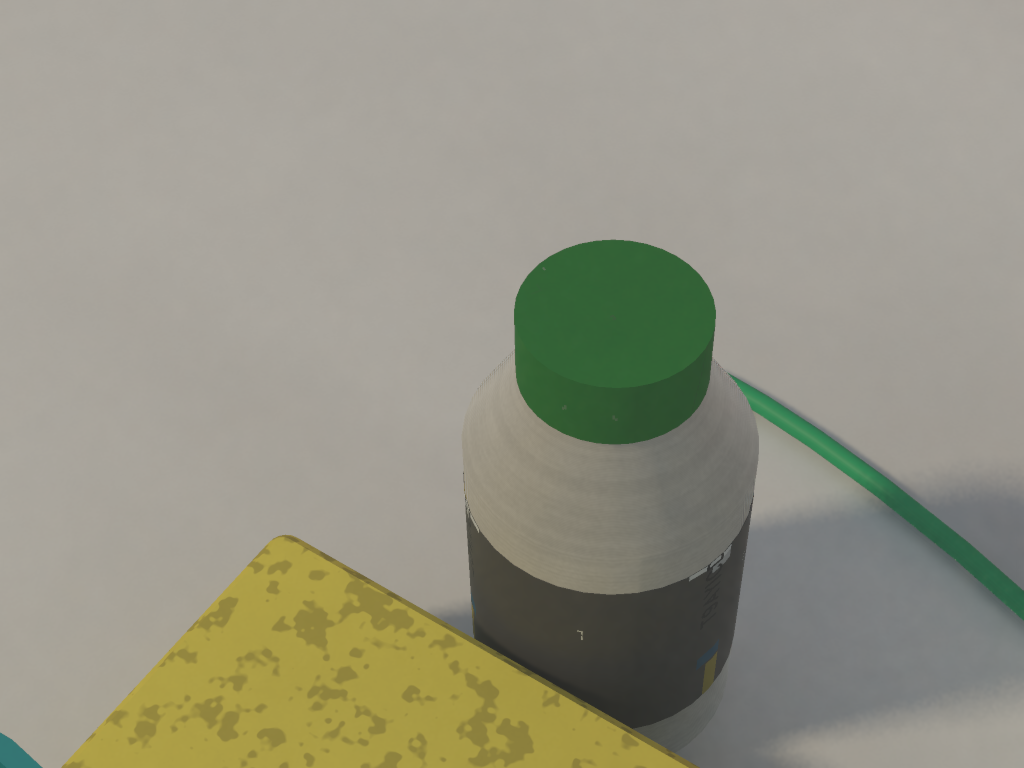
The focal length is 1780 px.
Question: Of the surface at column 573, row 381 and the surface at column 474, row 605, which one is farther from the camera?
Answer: the surface at column 474, row 605

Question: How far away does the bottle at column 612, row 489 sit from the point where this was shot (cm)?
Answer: 26.8 centimetres

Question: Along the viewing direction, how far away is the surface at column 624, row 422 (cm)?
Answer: 26.1 centimetres

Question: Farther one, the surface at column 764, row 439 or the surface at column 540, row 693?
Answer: the surface at column 764, row 439

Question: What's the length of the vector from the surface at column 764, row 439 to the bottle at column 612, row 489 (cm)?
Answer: 11.1 centimetres

